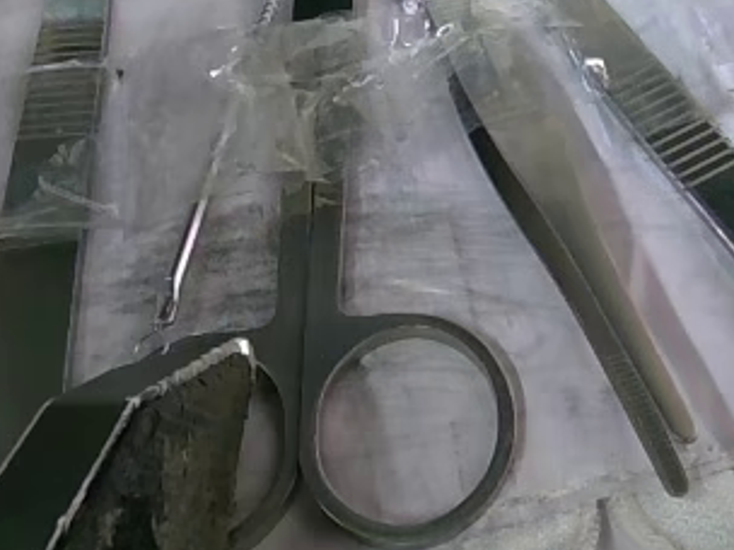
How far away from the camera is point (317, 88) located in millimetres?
130

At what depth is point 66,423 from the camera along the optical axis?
74mm

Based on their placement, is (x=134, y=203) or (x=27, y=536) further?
(x=134, y=203)

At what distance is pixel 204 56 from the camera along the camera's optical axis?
5.46 inches

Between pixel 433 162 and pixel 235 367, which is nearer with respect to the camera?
pixel 235 367

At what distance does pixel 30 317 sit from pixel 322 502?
0.139 feet

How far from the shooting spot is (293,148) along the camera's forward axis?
0.408 ft

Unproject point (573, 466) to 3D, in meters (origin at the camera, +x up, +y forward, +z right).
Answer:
(-0.019, 0.093, 0.021)

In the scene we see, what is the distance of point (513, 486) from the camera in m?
0.093

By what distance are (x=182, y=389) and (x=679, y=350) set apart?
52 millimetres

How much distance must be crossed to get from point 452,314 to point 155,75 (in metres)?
0.059

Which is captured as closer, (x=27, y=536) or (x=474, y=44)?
(x=27, y=536)

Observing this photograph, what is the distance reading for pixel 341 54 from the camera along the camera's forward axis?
13.2 centimetres

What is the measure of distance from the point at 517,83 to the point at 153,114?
4.9 cm

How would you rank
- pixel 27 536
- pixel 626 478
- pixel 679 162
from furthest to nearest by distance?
pixel 679 162
pixel 626 478
pixel 27 536

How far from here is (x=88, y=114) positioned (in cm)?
13.5

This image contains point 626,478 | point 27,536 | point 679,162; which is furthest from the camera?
point 679,162

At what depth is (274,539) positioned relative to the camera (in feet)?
0.311

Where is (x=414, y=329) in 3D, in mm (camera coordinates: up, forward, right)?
(-6, 106, 5)

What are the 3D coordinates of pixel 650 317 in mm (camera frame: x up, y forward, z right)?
(-5, 103, 32)

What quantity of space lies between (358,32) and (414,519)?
0.072 metres

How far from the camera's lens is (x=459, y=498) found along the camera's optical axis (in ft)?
0.307

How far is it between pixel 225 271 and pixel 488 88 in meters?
0.042
